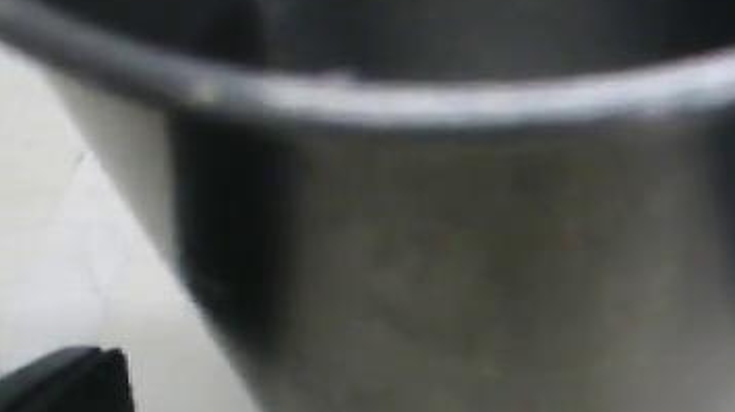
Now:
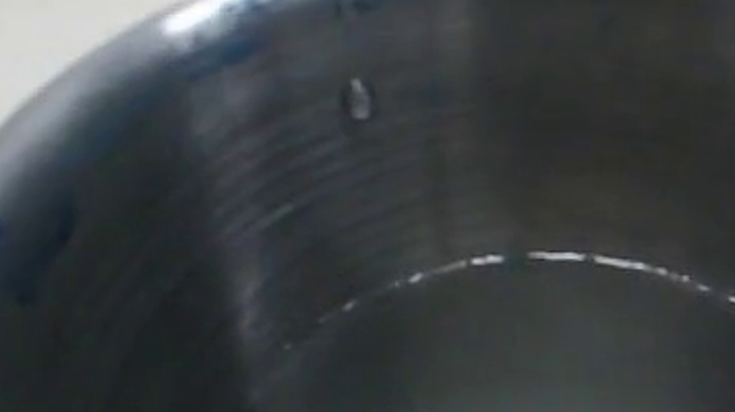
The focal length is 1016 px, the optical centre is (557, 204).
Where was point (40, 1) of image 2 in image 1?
out of view
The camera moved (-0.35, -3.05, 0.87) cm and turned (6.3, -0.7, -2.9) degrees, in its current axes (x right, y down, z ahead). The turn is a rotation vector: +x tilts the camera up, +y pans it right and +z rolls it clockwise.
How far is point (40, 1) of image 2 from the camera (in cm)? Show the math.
Match in image 1: out of view, so can't triangulate
Estimated depth ~ 33.1 cm
